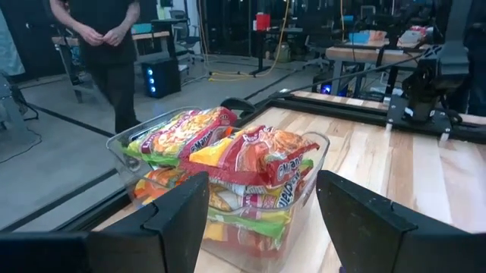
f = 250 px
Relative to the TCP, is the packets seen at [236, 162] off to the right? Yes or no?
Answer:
no
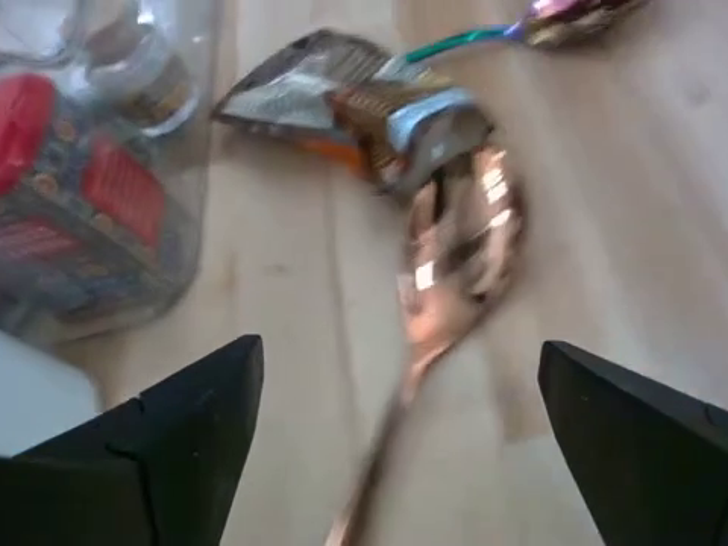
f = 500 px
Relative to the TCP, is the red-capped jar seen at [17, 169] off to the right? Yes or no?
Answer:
no
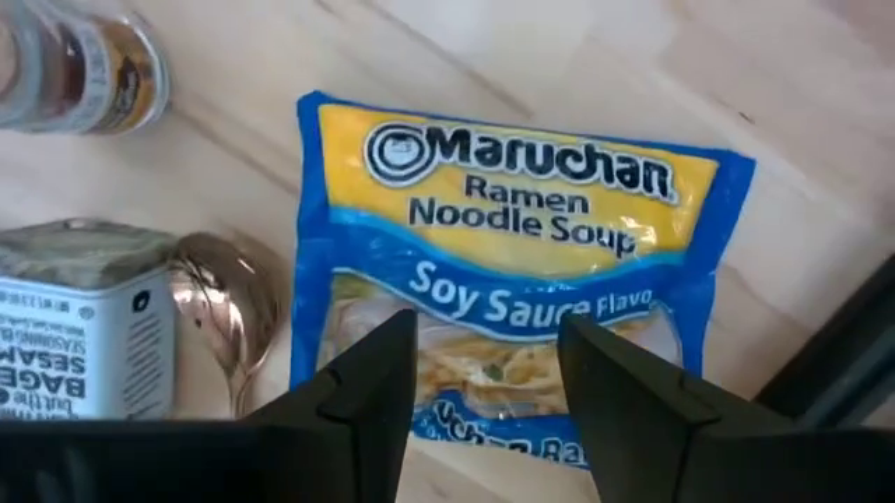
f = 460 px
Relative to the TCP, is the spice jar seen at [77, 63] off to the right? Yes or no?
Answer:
no
